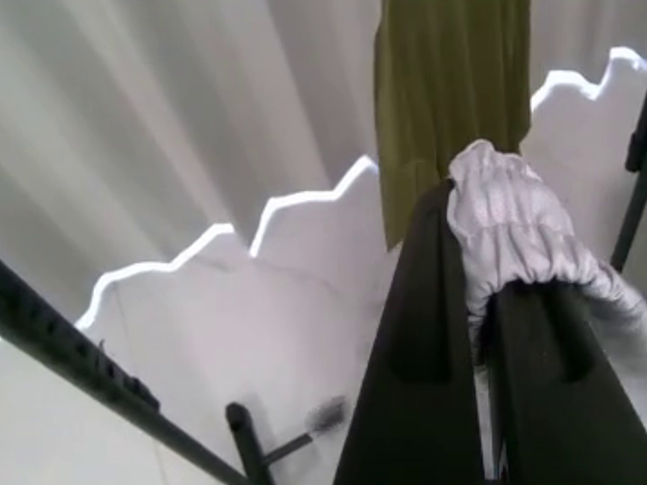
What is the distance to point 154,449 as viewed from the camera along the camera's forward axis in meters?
1.163

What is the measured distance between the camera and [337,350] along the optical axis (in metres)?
1.194

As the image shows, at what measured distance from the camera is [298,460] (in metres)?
1.084

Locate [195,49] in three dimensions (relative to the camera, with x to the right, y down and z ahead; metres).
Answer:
(-0.226, -0.350, 1.081)

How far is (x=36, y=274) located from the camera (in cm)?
126.1

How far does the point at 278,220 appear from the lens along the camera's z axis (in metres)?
1.435

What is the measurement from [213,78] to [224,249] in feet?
1.415

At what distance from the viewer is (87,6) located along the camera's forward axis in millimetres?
963

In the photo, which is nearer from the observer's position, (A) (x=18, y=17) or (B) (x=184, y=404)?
(A) (x=18, y=17)

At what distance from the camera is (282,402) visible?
115.9 cm

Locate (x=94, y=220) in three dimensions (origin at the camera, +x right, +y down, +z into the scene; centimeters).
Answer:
(-46.4, -4.7, 128.6)

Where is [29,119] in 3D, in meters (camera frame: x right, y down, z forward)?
(-0.497, -0.213, 1.074)

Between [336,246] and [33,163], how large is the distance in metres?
0.613

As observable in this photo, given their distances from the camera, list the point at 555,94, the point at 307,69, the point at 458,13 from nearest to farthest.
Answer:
the point at 458,13 → the point at 307,69 → the point at 555,94

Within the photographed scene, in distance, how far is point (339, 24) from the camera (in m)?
1.139

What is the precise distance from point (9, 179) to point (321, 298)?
2.051 feet

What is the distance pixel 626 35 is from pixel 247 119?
1053 mm

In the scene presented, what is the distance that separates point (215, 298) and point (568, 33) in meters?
1.075

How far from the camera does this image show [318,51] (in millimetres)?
1163

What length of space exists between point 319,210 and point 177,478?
2.109ft

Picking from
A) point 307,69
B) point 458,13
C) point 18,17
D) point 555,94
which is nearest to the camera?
point 458,13

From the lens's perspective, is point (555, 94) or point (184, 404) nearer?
point (184, 404)

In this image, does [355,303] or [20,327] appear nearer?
[20,327]
